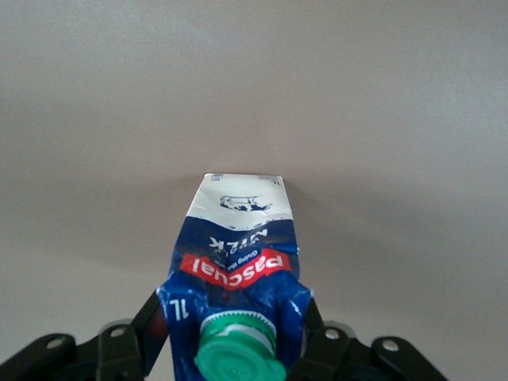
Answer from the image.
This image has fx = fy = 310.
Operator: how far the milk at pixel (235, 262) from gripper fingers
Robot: 2.6 centimeters
